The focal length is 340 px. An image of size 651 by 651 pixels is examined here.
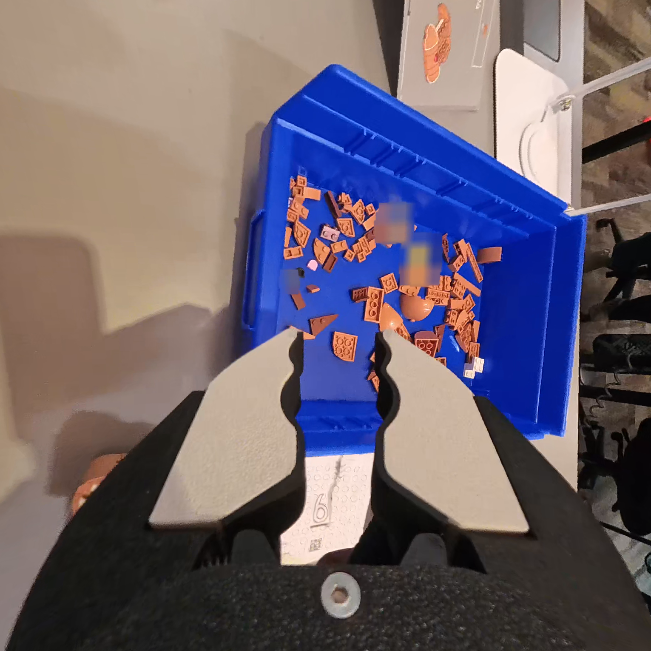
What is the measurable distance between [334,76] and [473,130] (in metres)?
0.27

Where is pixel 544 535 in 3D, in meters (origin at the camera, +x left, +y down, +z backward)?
(-0.040, 0.038, -0.056)

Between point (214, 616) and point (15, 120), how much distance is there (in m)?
0.28

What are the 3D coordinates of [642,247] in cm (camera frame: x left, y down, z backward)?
(-158.9, -37.4, -167.9)

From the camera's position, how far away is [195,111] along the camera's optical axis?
10.41 inches

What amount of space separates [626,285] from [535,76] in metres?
2.35

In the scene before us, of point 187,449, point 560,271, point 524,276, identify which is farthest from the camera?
point 524,276

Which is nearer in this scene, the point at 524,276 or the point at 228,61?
the point at 228,61

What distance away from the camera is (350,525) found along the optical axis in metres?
0.30

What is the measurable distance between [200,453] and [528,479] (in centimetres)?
7.1

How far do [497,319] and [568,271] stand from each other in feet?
0.26

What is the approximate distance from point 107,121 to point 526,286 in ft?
1.25

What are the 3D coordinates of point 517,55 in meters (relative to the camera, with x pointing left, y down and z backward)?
(-0.235, -0.322, -0.437)

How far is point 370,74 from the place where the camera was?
0.34 metres

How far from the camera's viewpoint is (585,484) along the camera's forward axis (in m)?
2.01

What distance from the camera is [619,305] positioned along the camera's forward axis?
192.1cm

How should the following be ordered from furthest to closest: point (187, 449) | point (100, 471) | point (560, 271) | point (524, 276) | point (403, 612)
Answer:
point (524, 276) > point (560, 271) > point (100, 471) > point (187, 449) > point (403, 612)

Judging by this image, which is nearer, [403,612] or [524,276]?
[403,612]

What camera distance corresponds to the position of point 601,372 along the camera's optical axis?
201.4cm

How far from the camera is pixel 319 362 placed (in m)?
0.30

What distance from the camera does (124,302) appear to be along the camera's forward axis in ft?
0.78

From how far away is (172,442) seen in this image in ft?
0.25

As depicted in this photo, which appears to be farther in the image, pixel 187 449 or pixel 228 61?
pixel 228 61
